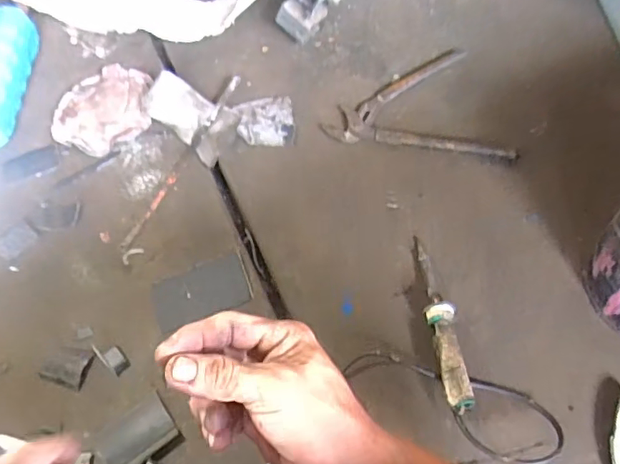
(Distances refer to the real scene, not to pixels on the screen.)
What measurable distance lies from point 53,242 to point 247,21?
0.443 m

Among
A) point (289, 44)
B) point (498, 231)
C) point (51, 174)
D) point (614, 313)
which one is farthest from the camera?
point (289, 44)

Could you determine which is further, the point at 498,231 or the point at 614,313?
the point at 498,231

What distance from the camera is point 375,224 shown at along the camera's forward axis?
2.235ft

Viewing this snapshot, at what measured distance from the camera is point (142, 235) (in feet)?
2.327

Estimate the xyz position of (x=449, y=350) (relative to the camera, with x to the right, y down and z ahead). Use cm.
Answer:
(14.4, 12.3, 57.0)

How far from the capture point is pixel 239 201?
722 millimetres

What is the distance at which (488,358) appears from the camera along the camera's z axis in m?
0.603

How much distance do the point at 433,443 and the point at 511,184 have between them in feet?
1.071

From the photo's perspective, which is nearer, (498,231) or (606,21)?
(498,231)

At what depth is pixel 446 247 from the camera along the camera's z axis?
0.656 m

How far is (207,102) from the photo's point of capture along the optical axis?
0.779 meters

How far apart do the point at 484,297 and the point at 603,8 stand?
0.513 m

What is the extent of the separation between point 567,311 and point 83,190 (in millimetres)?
619

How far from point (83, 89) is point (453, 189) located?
1.814 feet

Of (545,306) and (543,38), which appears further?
(543,38)

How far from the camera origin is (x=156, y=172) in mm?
753

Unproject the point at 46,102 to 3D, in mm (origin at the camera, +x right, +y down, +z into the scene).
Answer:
(-390, -192, 816)

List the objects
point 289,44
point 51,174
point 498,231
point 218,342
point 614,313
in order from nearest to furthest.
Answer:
point 218,342 < point 614,313 < point 498,231 < point 51,174 < point 289,44

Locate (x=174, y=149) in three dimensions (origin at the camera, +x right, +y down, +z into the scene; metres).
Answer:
(-0.189, -0.115, 0.765)

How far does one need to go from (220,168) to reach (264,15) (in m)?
0.283

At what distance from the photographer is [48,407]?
60.8cm

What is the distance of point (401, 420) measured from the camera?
0.578 metres
